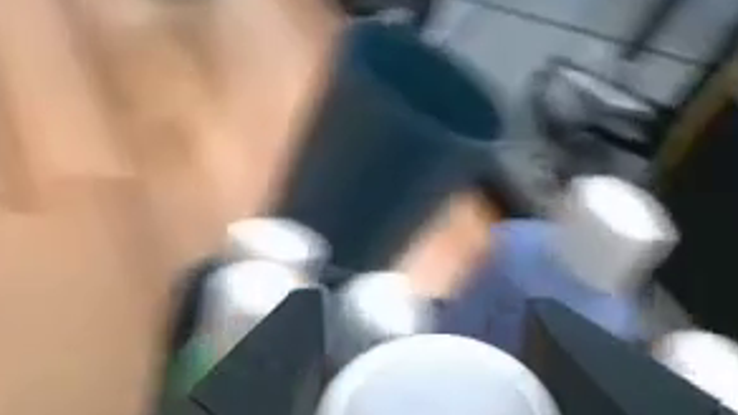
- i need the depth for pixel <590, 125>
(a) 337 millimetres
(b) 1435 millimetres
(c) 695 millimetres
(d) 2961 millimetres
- (d)
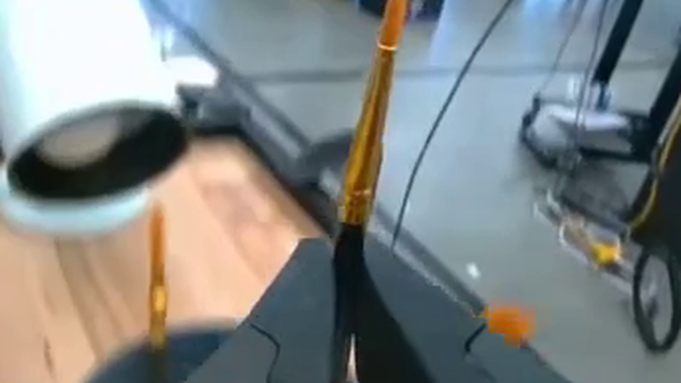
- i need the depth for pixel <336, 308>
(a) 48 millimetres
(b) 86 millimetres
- (b)
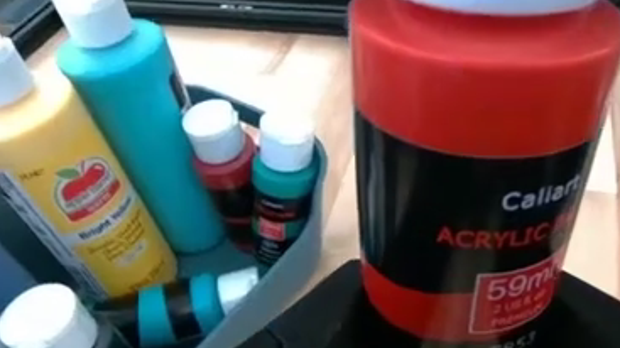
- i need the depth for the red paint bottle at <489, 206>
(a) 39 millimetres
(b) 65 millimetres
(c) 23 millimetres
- (b)
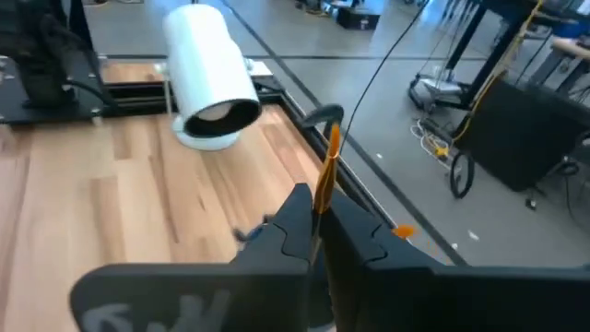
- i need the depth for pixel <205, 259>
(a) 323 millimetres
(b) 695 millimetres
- (a)
